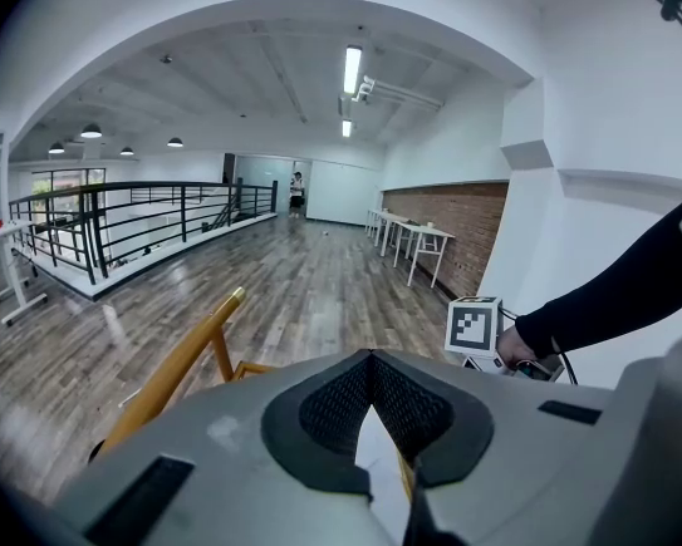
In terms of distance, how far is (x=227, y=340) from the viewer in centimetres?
119.8

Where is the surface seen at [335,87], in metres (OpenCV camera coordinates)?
(-0.222, -3.672, 2.822)

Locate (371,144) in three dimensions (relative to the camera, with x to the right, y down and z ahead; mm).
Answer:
(805, -3767, 4840)

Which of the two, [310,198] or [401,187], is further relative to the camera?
[310,198]

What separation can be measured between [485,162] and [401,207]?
2.721 metres

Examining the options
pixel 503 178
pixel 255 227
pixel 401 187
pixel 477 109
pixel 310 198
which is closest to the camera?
pixel 503 178

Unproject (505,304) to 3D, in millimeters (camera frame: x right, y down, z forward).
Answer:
(1203, 257, 1104)

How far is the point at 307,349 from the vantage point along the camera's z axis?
1.249 meters

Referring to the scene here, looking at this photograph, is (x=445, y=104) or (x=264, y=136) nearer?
(x=445, y=104)

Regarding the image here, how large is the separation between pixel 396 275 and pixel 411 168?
7.490ft

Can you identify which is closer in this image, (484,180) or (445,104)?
(484,180)

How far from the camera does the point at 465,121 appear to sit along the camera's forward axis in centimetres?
161.2

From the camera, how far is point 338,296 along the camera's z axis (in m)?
1.946

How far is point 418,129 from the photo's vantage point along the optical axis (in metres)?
2.973

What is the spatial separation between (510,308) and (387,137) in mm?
5344

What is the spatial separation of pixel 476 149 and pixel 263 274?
2801mm

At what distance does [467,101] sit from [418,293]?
2.568 metres

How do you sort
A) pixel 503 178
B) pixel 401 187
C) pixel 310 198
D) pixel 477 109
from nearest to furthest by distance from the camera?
1. pixel 503 178
2. pixel 477 109
3. pixel 401 187
4. pixel 310 198

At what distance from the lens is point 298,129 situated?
4.563 meters

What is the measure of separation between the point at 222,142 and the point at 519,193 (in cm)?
664.1

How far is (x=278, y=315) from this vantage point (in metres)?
1.546

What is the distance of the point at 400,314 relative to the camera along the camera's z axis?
174.7 cm

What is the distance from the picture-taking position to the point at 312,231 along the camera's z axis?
4635mm
